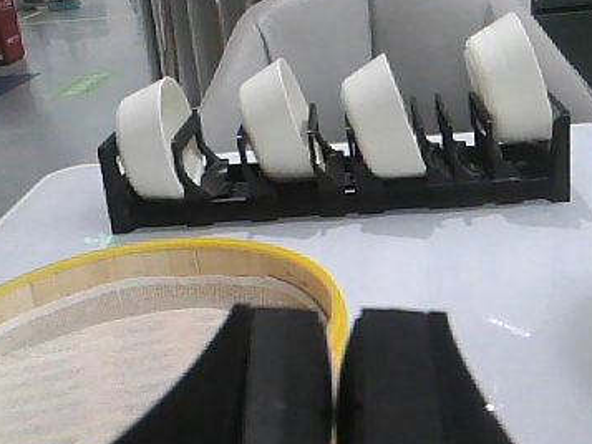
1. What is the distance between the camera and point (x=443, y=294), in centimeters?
That's 56.4 centimeters.
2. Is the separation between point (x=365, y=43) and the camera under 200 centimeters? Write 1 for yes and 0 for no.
1
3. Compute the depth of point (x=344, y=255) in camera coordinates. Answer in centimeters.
Somewhere near 64.0 centimeters.
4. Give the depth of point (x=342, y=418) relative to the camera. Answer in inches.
The depth is 4.0 inches.
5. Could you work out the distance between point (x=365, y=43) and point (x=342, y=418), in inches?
I get 39.2 inches.
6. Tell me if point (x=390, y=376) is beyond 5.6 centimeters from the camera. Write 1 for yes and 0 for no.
1
